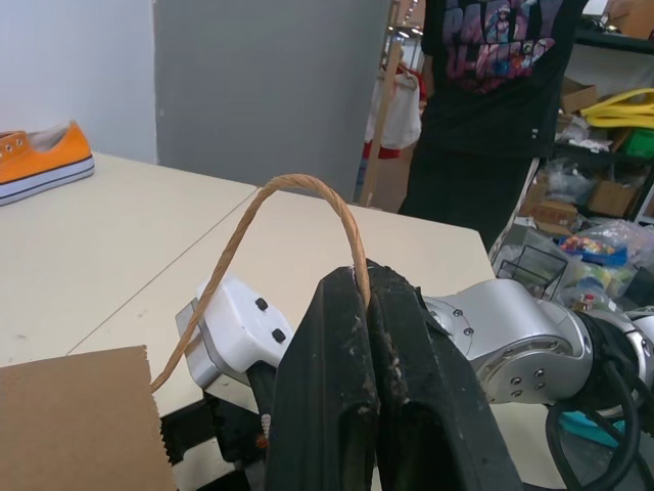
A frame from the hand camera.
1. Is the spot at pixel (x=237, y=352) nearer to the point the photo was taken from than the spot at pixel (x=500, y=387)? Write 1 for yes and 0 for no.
1
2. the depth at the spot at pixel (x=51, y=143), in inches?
22.7 inches
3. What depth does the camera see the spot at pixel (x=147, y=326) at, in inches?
13.7 inches
